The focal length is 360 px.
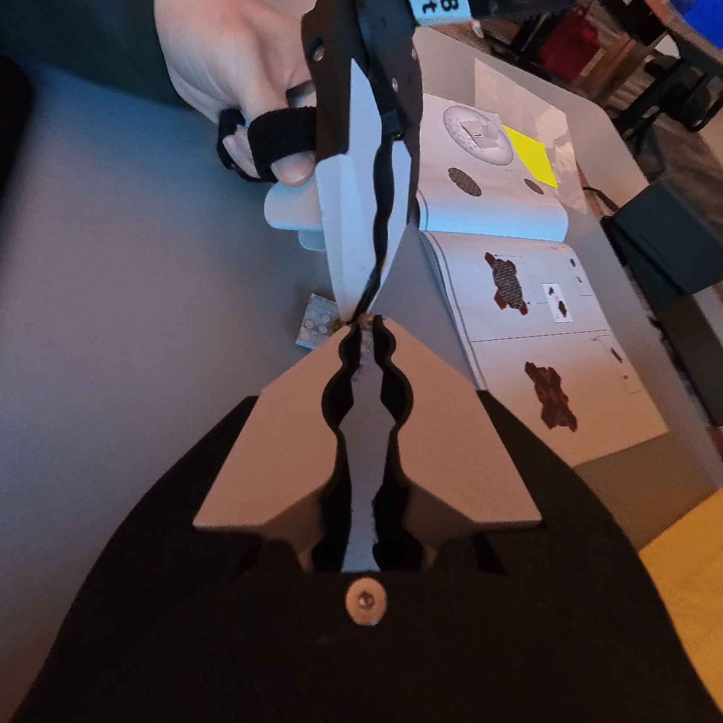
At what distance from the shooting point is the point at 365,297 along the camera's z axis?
0.156m

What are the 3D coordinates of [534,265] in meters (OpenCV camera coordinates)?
(0.154, -0.086, 0.308)

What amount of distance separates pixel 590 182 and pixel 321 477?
1.745ft

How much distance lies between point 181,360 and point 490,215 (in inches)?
10.66

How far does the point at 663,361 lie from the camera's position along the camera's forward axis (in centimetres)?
33.1

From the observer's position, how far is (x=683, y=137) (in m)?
3.289

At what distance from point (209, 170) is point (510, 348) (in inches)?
9.46

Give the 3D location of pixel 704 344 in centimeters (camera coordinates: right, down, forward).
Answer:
(37.3, -1.9, 37.3)

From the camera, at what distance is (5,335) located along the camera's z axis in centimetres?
15.6

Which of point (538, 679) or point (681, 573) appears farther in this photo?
point (681, 573)

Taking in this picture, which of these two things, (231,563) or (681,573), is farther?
(681,573)

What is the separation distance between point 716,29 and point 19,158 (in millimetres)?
2471

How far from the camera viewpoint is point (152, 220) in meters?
0.201

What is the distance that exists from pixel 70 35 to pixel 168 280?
0.140 meters

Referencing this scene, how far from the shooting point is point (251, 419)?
0.088 m

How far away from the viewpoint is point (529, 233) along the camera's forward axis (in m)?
0.329

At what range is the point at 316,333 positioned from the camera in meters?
0.202

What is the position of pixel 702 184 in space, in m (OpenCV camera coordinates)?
(2.974, -1.549, 2.961)

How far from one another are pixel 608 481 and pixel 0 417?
336 millimetres

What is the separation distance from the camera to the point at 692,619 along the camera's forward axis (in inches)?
5.46
